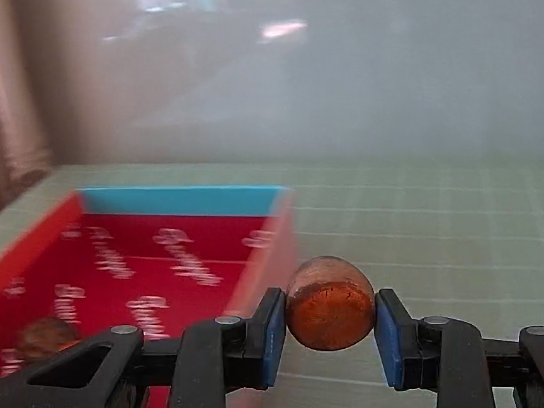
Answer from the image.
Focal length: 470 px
If I'm looking through this camera, how far away is the red box, in cm? A rough figure will do.
33
Would the dark brown fruit at (329,307) go between two walls 4cm apart? Yes or no?
yes
